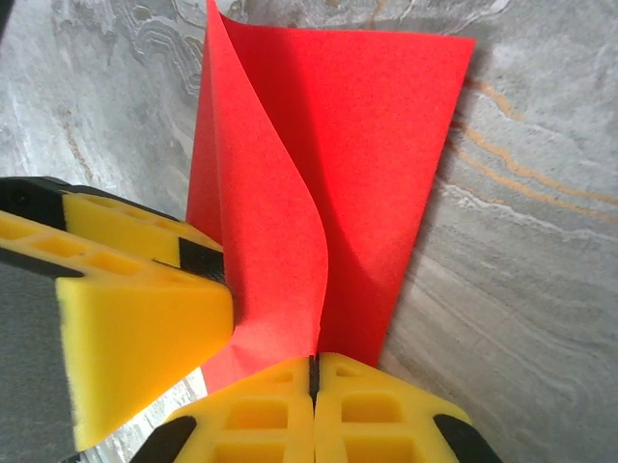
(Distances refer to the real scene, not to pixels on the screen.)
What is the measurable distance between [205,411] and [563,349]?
0.208ft

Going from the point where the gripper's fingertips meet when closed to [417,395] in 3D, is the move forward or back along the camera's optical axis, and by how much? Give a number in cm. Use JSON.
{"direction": "back", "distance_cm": 2.4}

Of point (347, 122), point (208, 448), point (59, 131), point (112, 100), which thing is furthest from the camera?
point (59, 131)

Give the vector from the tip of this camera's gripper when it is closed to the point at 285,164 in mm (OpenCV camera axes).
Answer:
(-7, -53, 3)

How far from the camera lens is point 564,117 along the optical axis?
61mm

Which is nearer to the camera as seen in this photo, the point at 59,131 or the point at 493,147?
the point at 493,147

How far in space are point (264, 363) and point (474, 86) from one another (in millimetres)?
88

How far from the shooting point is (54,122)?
0.856ft

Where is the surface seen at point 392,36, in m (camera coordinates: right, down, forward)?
(0.017, -0.040, 0.077)

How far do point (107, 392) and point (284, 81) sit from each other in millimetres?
81

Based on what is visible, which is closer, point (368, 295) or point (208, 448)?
point (208, 448)

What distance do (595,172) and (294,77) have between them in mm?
66

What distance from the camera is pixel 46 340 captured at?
7.0cm

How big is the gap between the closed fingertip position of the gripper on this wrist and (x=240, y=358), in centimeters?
3.1

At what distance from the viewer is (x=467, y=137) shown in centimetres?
7.2

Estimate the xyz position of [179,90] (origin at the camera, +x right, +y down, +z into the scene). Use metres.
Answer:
(-0.050, -0.054, 0.142)

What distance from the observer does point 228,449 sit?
58mm

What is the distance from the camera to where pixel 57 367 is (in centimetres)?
7.1

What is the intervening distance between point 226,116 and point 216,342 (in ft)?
0.20

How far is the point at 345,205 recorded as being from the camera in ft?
0.29

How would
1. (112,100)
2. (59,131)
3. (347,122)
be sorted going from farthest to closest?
(59,131) > (112,100) > (347,122)

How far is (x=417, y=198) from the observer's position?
7.8cm

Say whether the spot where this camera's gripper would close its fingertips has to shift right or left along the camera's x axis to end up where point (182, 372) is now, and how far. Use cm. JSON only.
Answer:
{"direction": "left", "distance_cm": 3.1}

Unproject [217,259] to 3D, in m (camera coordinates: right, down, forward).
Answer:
(-0.031, 0.009, 0.125)

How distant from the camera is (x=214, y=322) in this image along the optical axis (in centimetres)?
9.6

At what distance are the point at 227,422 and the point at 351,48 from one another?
0.260ft
